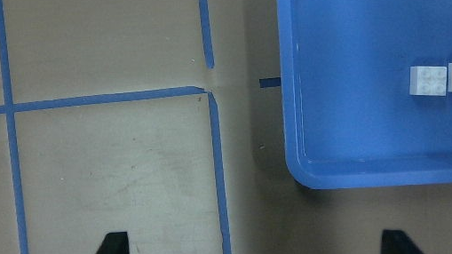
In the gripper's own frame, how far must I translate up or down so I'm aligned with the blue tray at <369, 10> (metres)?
0.110 up
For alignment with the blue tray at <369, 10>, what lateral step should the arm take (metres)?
0.151 right
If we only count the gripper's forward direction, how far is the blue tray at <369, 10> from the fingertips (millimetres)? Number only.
328
